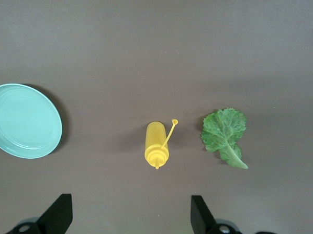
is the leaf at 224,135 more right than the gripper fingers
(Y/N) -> Y
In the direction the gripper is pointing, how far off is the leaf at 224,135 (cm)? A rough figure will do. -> 34 cm
